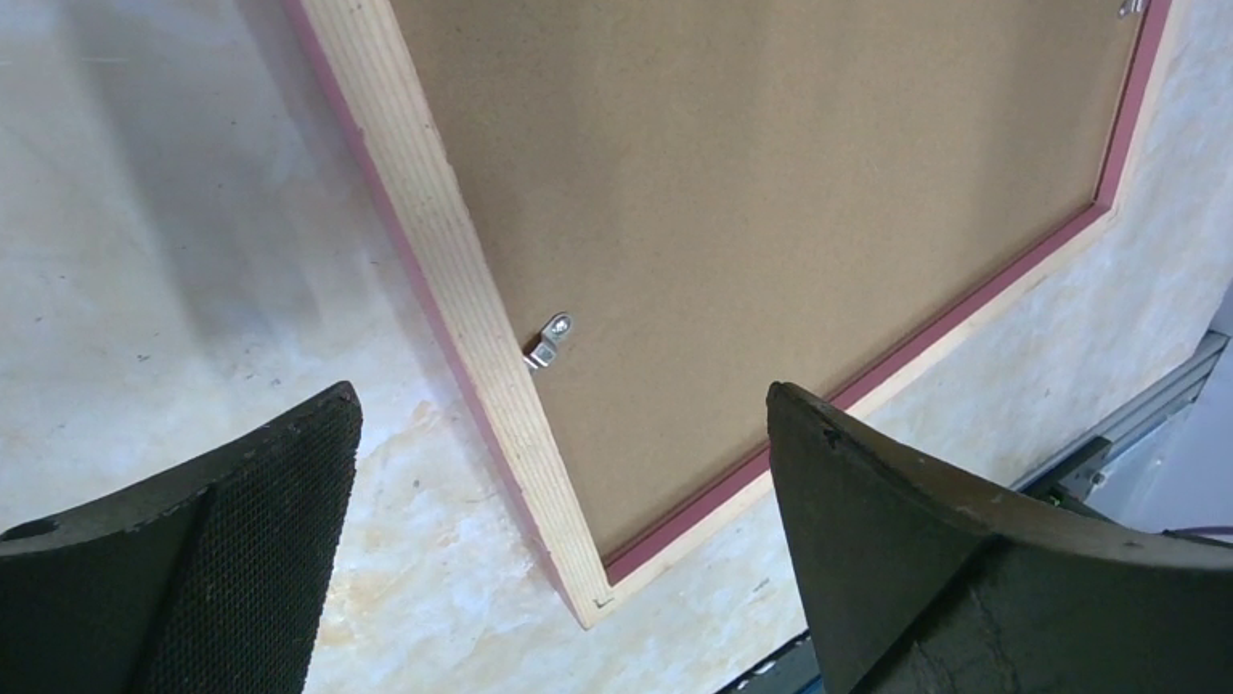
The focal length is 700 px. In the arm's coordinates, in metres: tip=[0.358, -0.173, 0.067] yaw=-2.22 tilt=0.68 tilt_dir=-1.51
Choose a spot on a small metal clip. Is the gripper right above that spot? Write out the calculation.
Small metal clip: pixel (1135, 5)
Going straight down, the gripper lands at: (482, 328)
Gap right in the image ≈ 0.306 m
Gap up in the image ≈ 0.074 m
Image right, in the arm's axes = (cos(yaw), sin(yaw)) = (cos(-2.22), sin(-2.22)) = (-0.605, -0.797)
Image up, in the arm's axes = (-sin(yaw), cos(yaw)) = (0.797, -0.605)
Move = gap right × image right + gap up × image up = 0.306 × (-0.605, -0.797) + 0.074 × (0.797, -0.605) = (-0.126, -0.289) m
Goal = tip + move = (0.358, -0.173) + (-0.126, -0.289) = (0.232, -0.462) m
Length of the move = √((-0.126)² + (-0.289)²) = 0.315 m
Lined up (within 0.02 m)? 0.315 ≥ 0.02, so no
